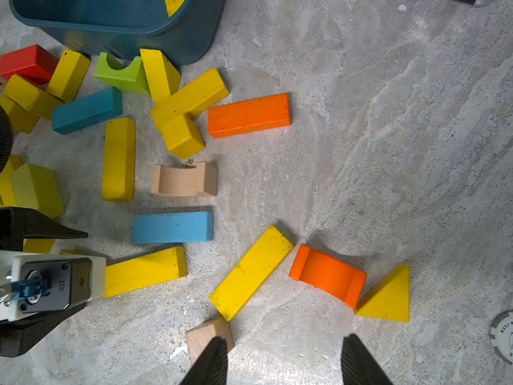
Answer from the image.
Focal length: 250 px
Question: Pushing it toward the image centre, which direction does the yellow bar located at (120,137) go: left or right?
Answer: right

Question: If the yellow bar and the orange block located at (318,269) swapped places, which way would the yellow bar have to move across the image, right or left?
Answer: right

